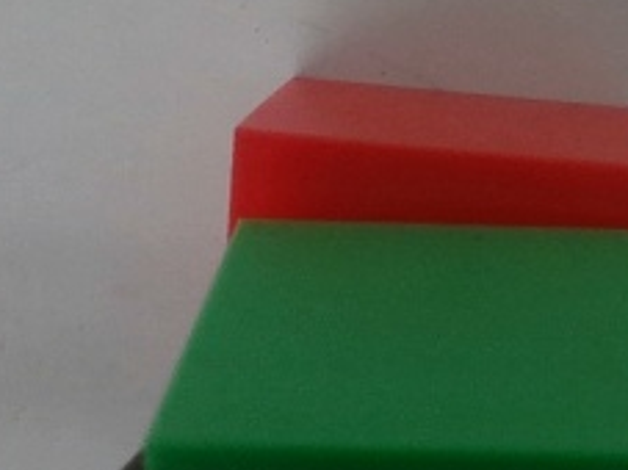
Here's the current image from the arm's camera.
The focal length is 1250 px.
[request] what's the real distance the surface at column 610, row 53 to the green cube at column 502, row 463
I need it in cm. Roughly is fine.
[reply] about 10 centimetres
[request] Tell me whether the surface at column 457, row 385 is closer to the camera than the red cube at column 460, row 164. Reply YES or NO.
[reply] YES
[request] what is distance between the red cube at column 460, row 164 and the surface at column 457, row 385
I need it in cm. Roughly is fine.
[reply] about 5 centimetres
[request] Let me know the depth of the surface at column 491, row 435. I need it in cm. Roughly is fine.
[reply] about 10 centimetres
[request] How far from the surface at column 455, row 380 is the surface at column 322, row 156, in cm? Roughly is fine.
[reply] about 5 centimetres
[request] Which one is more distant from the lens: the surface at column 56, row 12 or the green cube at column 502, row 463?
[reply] the surface at column 56, row 12
